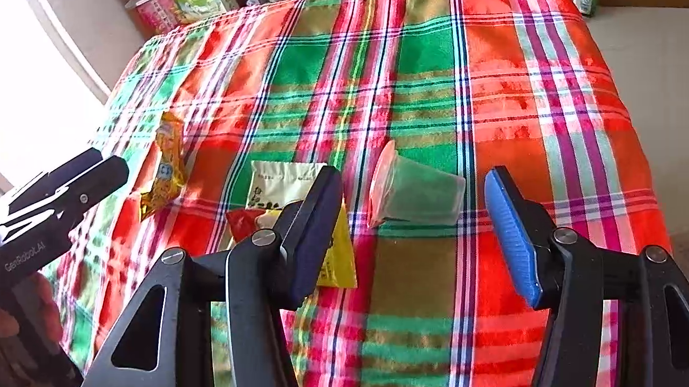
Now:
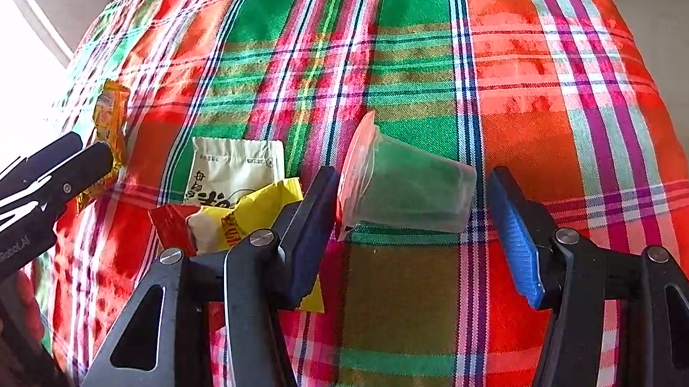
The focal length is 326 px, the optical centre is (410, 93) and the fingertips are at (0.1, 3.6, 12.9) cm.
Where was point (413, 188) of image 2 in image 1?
[424, 195]
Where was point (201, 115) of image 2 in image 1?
[254, 144]
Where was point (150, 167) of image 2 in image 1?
[209, 185]
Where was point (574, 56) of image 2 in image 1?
[552, 92]
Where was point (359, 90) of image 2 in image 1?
[383, 125]
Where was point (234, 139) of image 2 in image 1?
[286, 162]
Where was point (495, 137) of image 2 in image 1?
[485, 158]
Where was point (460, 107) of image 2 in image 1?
[459, 136]
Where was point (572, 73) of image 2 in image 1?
[549, 106]
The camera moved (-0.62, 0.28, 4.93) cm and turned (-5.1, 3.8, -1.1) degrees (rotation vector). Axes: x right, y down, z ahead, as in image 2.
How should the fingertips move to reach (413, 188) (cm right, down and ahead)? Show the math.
Same point in image 1: (424, 195)
Lens distortion: small
Without the rotation = (424, 195) rotated by (5.1, -3.8, 1.1) degrees = (401, 164)
Shift in y = 164 - 188 = -24 px
Pixels from centre = 164 - 93 = 71 px
Depth = (focal length × move down - pixels from centre × move ahead) / shift = (326 × 0.28 - 71 × 4.93) / (-24) = (91.28 - 350.03) / (-24) = -258.75 / (-24) = 10.8 cm
Right of the camera = (x - centre x) × depth / focal length = (413 - 410) × 10.8 / 326 = 0.1 cm
Down from the camera = (y - centre y) × depth / focal length = (188 - 93) × 10.8 / 326 = 3.1 cm
From the fingertips = (right, down, depth) - fingertips = (0.1, 3.1, 10.8) - (0.1, 3.6, 12.9) = (0.0, -0.5, -2.1) cm
Between the fingers? yes
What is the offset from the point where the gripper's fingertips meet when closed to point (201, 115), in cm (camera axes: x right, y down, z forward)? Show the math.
Same point in image 1: (254, 144)
Lens distortion: too large to triangulate
Depth by eye ≈ 16.4 cm
Right of the camera ≈ -12.5 cm
Down from the camera ≈ 1.3 cm
From the fingertips = (right, down, depth) - fingertips = (-12.5, 1.3, 16.4) - (0.1, 3.6, 12.9) = (-12.6, -2.3, 3.5) cm
Between the fingers? no
